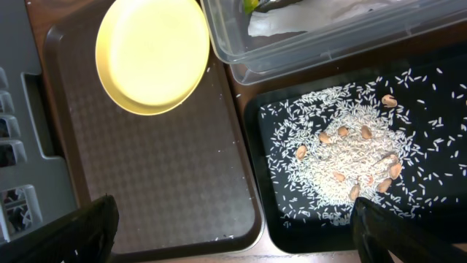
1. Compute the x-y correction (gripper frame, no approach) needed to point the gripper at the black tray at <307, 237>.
Right 0.094 metres, down 0.173 metres.
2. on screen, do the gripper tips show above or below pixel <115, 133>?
Below.
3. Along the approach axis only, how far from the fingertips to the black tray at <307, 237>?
Roughly 0.141 metres.
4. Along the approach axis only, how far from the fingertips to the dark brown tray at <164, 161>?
Roughly 0.229 metres.
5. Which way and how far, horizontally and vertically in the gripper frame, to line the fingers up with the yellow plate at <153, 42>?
Left 0.117 metres, up 0.044 metres.
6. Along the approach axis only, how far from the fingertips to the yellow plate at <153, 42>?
Roughly 0.298 metres.
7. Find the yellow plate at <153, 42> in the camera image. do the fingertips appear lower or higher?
Lower.
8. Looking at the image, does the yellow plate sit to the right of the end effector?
No.
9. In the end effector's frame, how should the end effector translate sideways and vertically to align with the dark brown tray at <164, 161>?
Left 0.101 metres, down 0.116 metres.
